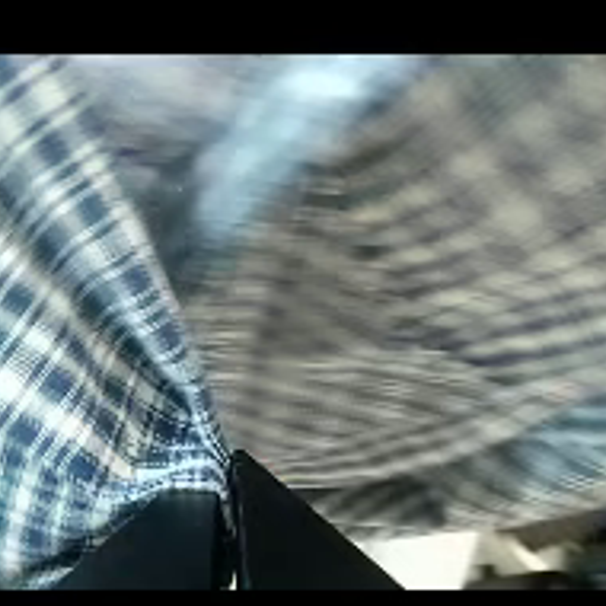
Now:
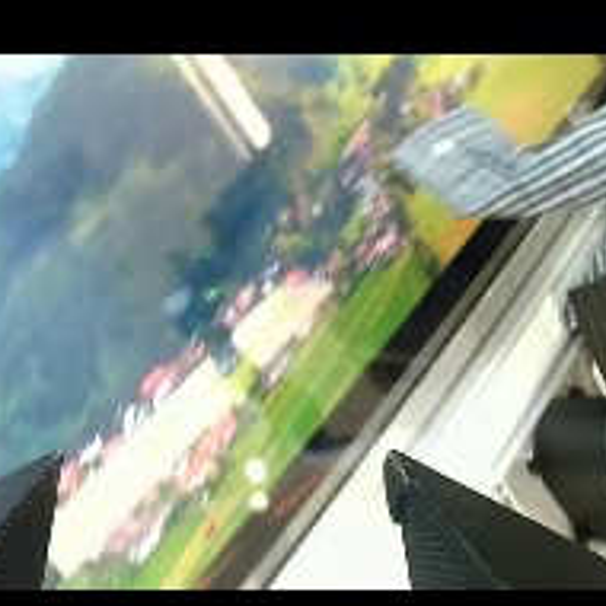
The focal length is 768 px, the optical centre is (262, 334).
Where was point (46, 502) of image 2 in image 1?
on the gripper
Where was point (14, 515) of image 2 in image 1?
on the gripper
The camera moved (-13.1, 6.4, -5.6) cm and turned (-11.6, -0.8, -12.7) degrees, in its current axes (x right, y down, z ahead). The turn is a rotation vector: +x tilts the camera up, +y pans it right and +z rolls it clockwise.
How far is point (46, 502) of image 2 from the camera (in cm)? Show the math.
In image 1: it moves with the camera, so can't triangulate
Depth by eye ≈ 15.1 cm
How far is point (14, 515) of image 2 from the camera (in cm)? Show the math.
In image 1: it moves with the camera, so can't triangulate
Depth by eye ≈ 13.2 cm
